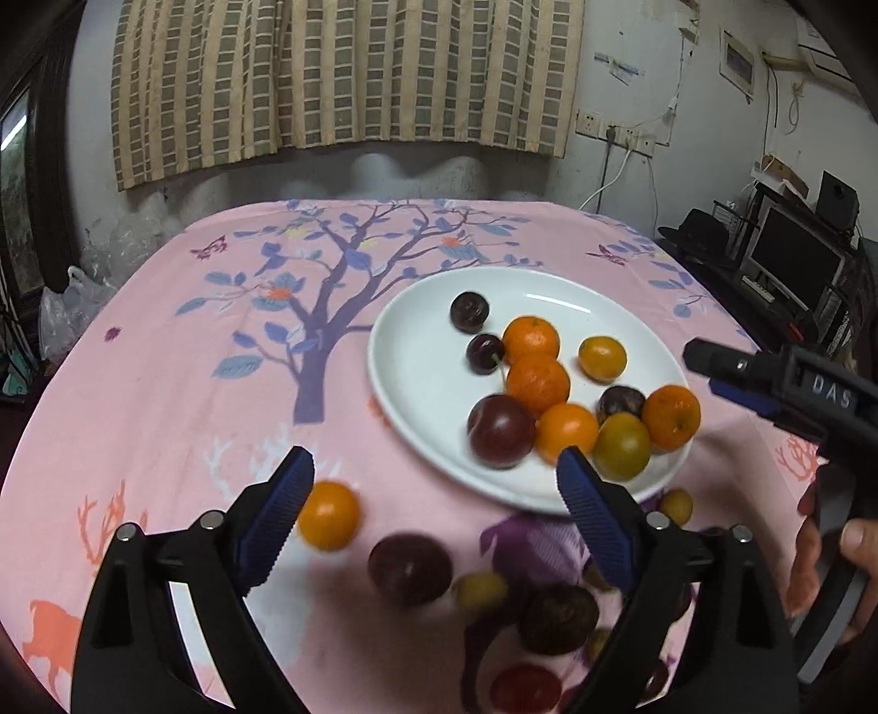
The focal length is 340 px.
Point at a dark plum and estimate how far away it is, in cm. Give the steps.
Pixel: (501, 431)
Opposite edges: (474, 456), (524, 407)
Span in the image = √((524 − 474)² + (456 − 407)²) = 70 px
True span ≈ 3.9 cm
Depth = focal length × true span / span in the image = 340 × 3.9 / 70 = 18.9 cm
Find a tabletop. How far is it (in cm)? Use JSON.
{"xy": [165, 396], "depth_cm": 21.0}
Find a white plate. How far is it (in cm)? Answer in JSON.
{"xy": [417, 385], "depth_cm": 24.0}
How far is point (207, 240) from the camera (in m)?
0.414
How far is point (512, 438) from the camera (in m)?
0.176
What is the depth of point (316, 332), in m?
0.289
